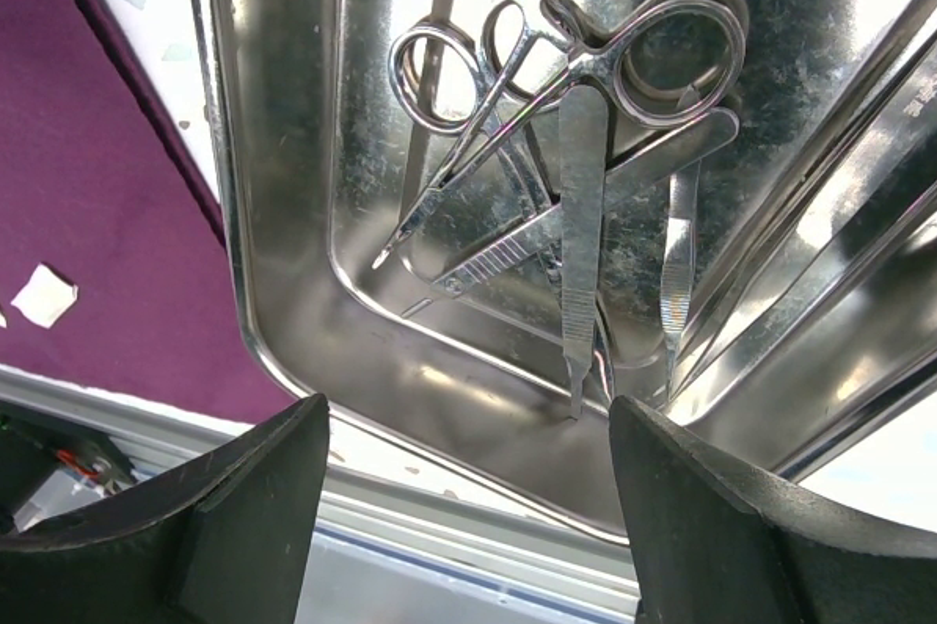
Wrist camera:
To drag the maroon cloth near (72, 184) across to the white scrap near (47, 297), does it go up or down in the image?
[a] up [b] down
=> [b] down
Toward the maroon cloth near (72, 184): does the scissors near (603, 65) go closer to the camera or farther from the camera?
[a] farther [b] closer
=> [a] farther
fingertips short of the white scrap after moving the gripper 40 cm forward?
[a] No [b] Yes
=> [a] No
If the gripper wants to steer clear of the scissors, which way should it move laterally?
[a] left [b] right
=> [a] left
